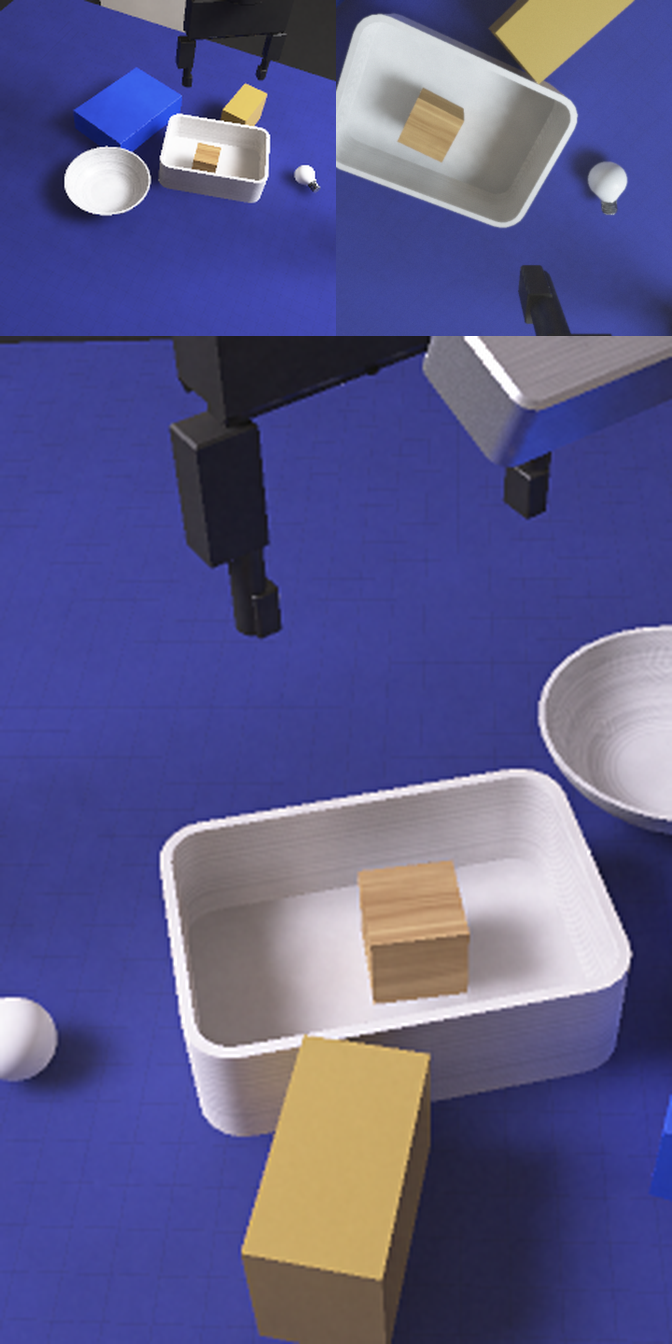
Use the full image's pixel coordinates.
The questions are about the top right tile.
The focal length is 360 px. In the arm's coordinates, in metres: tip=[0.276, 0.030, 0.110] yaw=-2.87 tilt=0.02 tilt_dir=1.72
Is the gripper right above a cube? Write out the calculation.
Cube: at (432, 125)
Where the gripper would land: (429, 139)
Gap right in the picture ≈ 0.004 m
Gap up in the picture ≈ 0.014 m
Picture right, in the arm's axes = (cos(yaw), sin(yaw)) = (cos(-2.87), sin(-2.87)) = (-0.963, -0.268)
Picture up, in the arm's axes = (-sin(yaw), cos(yaw)) = (0.268, -0.963)
Move = gap right * picture right + gap up * picture up = 0.004 * (-0.963, -0.268) + 0.014 * (0.268, -0.963) = (0.000, -0.015) m
New position = tip + move = (0.276, 0.030) + (0.000, -0.015) = (0.276, 0.015) m
Length of the move = sqrt(0.000^2 + (-0.015)^2) = 0.015 m
Lined up (within 0.02 m)? 0.015 < 0.02, so yes
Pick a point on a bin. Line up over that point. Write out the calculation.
Bin: at (488, 140)
Where the gripper would land: (429, 139)
Gap right in the picture ≈ 0.059 m
Gap up in the picture ≈ -0.015 m
Picture right, in the arm's axes = (cos(yaw), sin(yaw)) = (cos(-2.87), sin(-2.87)) = (-0.963, -0.268)
Picture up, in the arm's axes = (-sin(yaw), cos(yaw)) = (0.268, -0.963)
Move = gap right * picture right + gap up * picture up = 0.059 * (-0.963, -0.268) + (-0.015) * (0.268, -0.963) = (-0.061, -0.001) m
New position = tip + move = (0.276, 0.030) + (-0.061, -0.001) = (0.215, 0.029) m
Length of the move = sqrt((-0.061)^2 + (-0.001)^2) = 0.061 m
Lined up already (within 0.02 m)? 0.061 >= 0.02, so no
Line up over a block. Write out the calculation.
Block: at (552, 30)
Where the gripper would land: (429, 139)
Gap right in the picture ≈ 0.097 m
Gap up in the picture ≈ 0.098 m
Picture right, in the arm's axes = (cos(yaw), sin(yaw)) = (cos(-2.87), sin(-2.87)) = (-0.963, -0.268)
Picture up, in the arm's axes = (-sin(yaw), cos(yaw)) = (0.268, -0.963)
Move = gap right * picture right + gap up * picture up = 0.097 * (-0.963, -0.268) + 0.098 * (0.268, -0.963) = (-0.067, -0.120) m
New position = tip + move = (0.276, 0.030) + (-0.067, -0.120) = (0.209, -0.090) m
Length of the move = sqrt((-0.067)^2 + (-0.120)^2) = 0.137 m
Lined up already (within 0.02 m)? 0.137 >= 0.02, so no
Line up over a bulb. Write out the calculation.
Bulb: at (608, 185)
Where the gripper would land: (429, 139)
Gap right in the picture ≈ 0.179 m
Gap up in the picture ≈ -0.050 m
Picture right, in the arm's axes = (cos(yaw), sin(yaw)) = (cos(-2.87), sin(-2.87)) = (-0.963, -0.268)
Picture up, in the arm's axes = (-sin(yaw), cos(yaw)) = (0.268, -0.963)
Move = gap right * picture right + gap up * picture up = 0.179 * (-0.963, -0.268) + (-0.050) * (0.268, -0.963) = (-0.186, 0.000) m
New position = tip + move = (0.276, 0.030) + (-0.186, 0.000) = (0.090, 0.030) m
Length of the move = sqrt((-0.186)^2 + 0.000^2) = 0.186 m
Lined up already (within 0.02 m)? 0.186 >= 0.02, so no
